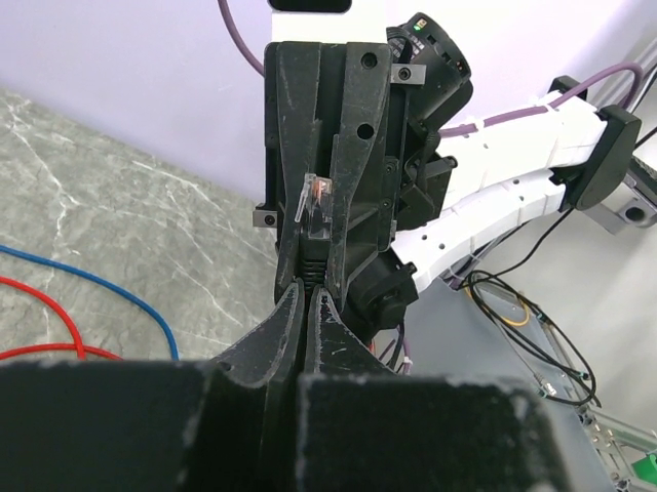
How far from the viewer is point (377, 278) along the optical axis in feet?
1.446

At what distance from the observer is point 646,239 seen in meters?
0.882

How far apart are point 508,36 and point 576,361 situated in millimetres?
656

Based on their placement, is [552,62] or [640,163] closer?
[640,163]

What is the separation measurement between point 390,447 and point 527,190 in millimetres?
465

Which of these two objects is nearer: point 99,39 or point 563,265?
point 99,39

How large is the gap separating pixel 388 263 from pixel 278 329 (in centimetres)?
35.5

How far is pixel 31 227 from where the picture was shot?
1.439 ft

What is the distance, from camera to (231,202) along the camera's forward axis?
659 millimetres

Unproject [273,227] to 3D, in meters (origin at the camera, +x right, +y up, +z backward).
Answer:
(-0.030, 0.012, -0.226)

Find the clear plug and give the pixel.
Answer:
(315,209)

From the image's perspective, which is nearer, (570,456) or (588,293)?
(570,456)

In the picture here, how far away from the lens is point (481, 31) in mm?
597

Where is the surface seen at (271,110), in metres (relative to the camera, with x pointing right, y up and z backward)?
(-0.027, 0.068, -0.197)

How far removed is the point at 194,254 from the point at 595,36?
2.193 ft

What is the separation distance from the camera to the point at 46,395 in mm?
33

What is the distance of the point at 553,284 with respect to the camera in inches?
37.82

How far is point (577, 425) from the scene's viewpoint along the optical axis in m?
0.656
